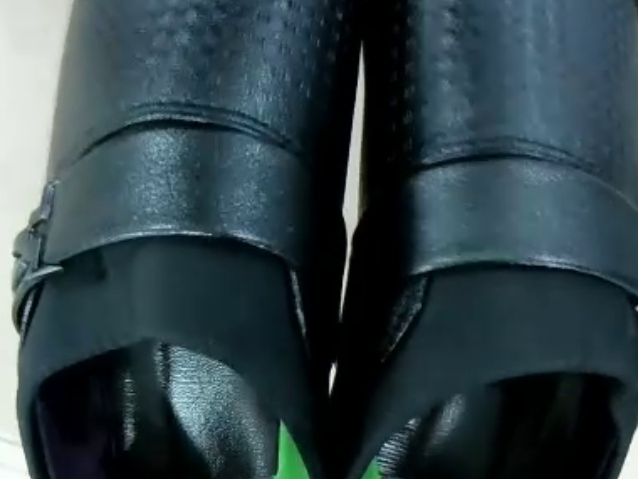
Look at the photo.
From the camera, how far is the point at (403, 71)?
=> 0.129 m
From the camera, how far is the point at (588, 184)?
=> 0.109 m
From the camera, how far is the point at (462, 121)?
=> 0.118 m
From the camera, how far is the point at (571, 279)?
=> 0.101 m
